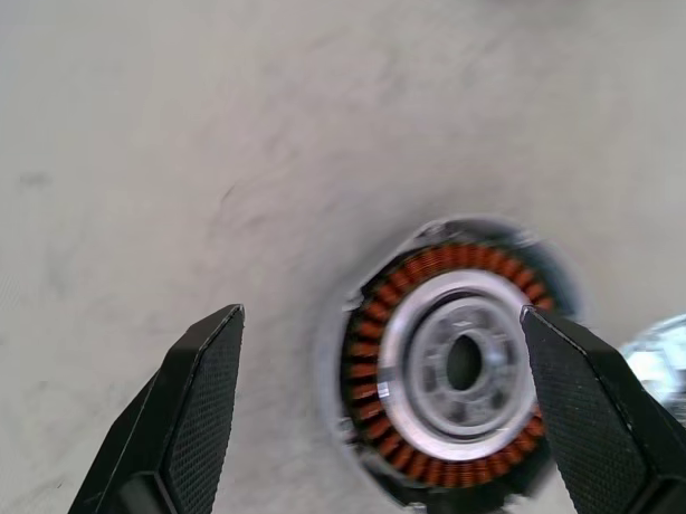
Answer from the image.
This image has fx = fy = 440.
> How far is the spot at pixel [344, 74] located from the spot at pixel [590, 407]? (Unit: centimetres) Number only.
13.7
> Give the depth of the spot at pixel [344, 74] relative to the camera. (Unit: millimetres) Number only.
165
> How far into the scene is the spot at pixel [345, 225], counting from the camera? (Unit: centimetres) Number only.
15.8
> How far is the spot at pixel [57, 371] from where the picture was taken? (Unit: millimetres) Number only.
122
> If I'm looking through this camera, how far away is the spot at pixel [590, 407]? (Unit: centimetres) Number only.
7.5
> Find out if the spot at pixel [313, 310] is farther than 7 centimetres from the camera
Yes
